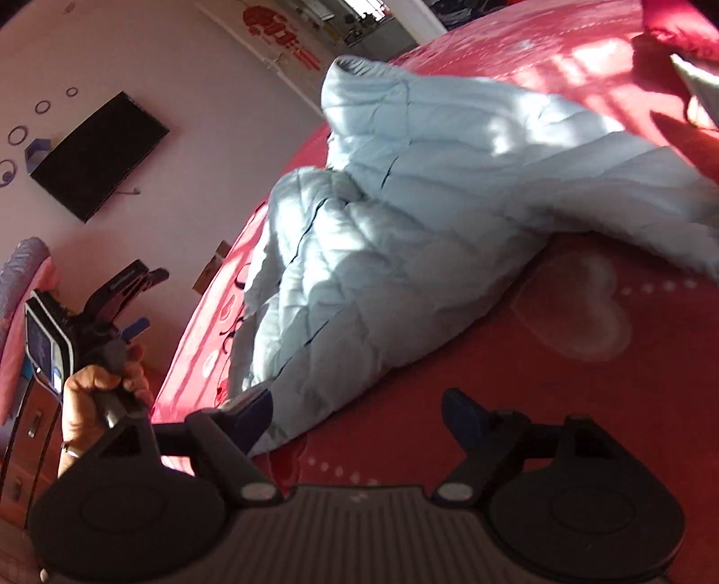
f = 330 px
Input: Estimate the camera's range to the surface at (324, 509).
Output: 5.1 cm, roughly.
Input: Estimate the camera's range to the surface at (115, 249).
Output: 118.1 cm, roughly.
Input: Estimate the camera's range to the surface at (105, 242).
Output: 114.2 cm, roughly.
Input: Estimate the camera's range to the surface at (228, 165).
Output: 166.7 cm, roughly.
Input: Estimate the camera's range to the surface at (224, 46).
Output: 163.6 cm, roughly.
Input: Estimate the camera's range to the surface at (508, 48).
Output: 41.4 cm, roughly.
